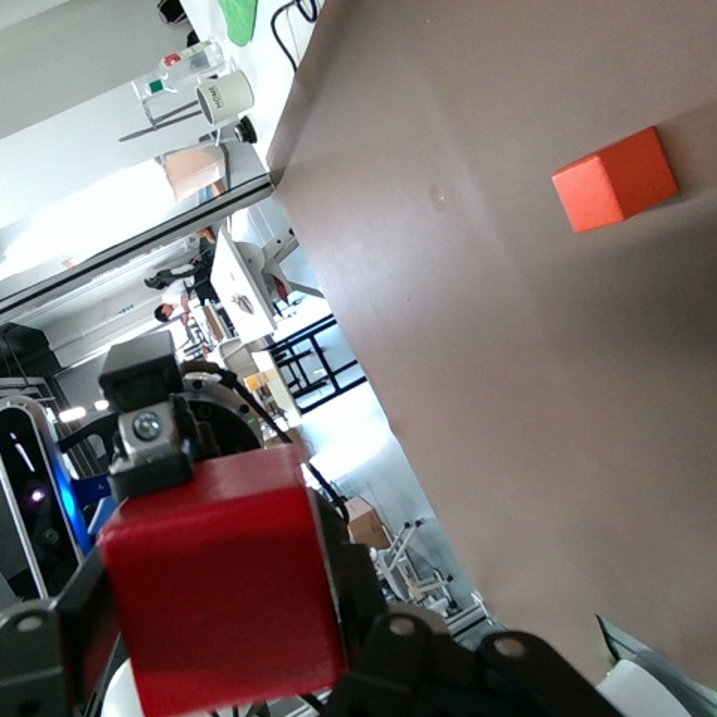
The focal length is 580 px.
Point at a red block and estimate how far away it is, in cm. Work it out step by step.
Position in the image: (623, 178)
Endpoints: (601, 149), (631, 216)
Apparent size = sqrt((631 - 601)^2 + (216 - 149)^2) = 73 px
Real size: about 4.9 cm
Depth = focal length * real size / apparent size = 580 * 4.9 / 73 = 38.9 cm
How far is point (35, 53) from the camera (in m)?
2.346
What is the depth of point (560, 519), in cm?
77.1
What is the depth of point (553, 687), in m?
0.095
